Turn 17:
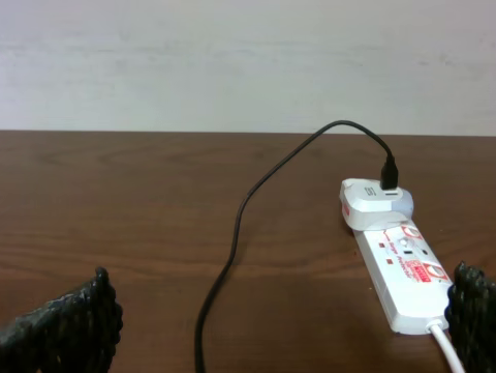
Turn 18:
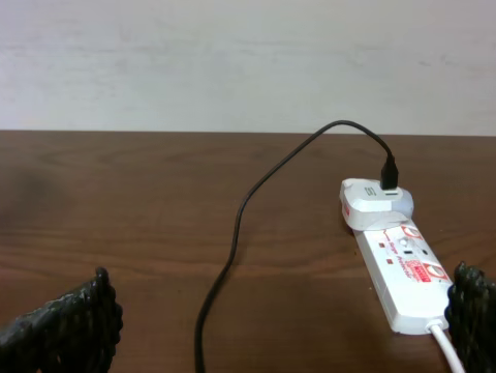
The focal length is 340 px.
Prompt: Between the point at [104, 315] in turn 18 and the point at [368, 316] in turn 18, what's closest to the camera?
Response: Should be the point at [104, 315] in turn 18.

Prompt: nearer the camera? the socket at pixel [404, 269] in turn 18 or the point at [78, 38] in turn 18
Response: The socket at pixel [404, 269] in turn 18, it seems.

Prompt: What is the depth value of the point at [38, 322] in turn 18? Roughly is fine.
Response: The depth is 74 mm.

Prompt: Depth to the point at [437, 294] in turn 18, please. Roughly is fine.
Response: 268 mm from the camera.

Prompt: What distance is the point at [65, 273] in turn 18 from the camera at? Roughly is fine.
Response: The point at [65, 273] in turn 18 sits about 339 mm away.

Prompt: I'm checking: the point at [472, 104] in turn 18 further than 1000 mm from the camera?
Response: No

